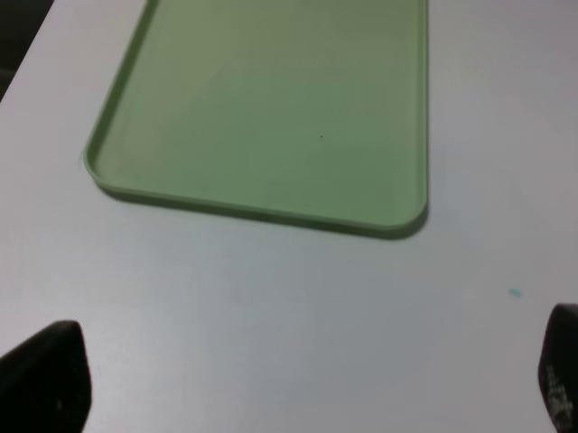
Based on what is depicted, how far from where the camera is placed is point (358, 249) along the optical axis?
1.315ft

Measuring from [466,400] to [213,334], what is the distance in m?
0.166

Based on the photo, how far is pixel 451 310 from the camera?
1.248 feet

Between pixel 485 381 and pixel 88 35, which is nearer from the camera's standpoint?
pixel 485 381

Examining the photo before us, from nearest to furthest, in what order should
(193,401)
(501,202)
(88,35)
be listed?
(193,401) → (501,202) → (88,35)

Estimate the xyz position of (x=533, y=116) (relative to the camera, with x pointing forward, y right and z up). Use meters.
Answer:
(0.479, 0.212, 0.084)

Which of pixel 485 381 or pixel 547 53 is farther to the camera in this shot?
pixel 547 53

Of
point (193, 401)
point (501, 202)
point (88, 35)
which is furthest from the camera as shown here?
point (88, 35)

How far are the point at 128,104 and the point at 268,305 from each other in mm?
212

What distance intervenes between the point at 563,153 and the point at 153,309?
35.0 cm

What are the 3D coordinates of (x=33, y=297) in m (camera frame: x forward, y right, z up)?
(0.370, -0.169, -0.056)

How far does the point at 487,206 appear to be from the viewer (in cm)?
42.8

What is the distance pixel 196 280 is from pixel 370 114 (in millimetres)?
206

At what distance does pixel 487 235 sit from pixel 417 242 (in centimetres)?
5.4

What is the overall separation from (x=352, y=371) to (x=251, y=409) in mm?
68

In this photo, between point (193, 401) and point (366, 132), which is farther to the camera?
point (366, 132)

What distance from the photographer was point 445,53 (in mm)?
514

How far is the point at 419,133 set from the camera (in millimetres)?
456

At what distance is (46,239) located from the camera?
15.46 inches

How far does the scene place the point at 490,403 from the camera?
349mm

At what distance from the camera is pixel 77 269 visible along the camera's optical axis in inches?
15.02

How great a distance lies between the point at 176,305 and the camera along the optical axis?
1.218ft

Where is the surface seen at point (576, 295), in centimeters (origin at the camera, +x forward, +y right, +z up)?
(39.2, 20.4, -5.8)
